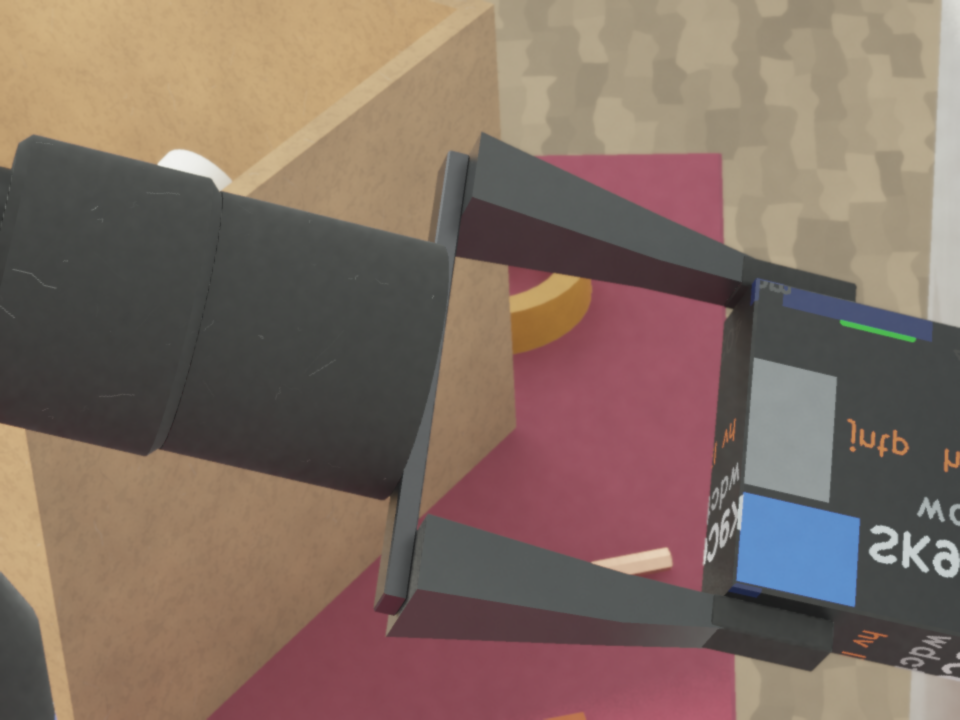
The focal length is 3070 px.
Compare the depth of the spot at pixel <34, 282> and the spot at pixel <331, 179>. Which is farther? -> The spot at pixel <331, 179>
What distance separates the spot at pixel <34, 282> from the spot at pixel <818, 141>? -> Roughly 2.33 metres
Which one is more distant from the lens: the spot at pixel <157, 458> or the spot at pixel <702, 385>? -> The spot at pixel <702, 385>
